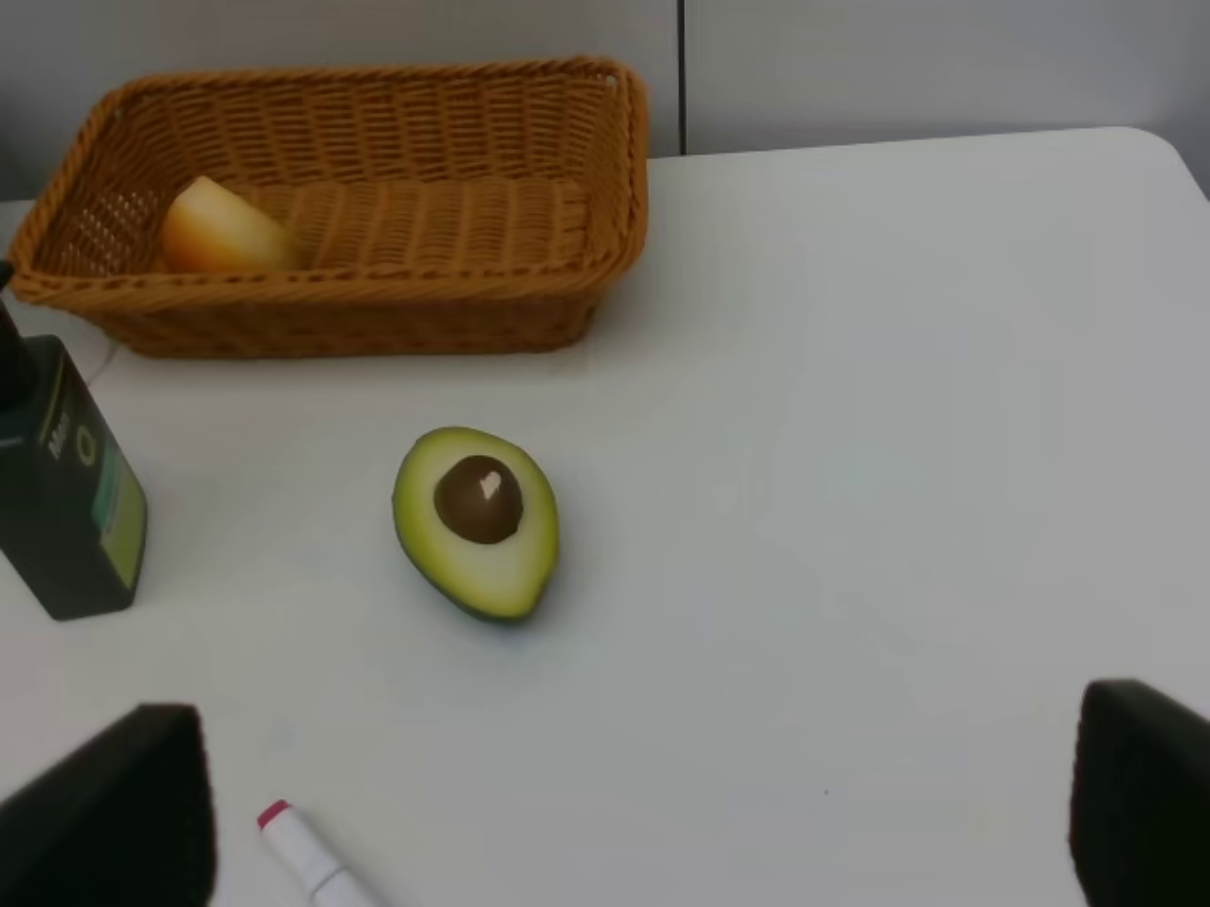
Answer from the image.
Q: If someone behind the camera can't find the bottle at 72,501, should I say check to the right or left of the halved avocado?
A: Left
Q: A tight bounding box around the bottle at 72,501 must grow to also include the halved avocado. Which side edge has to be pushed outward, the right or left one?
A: Right
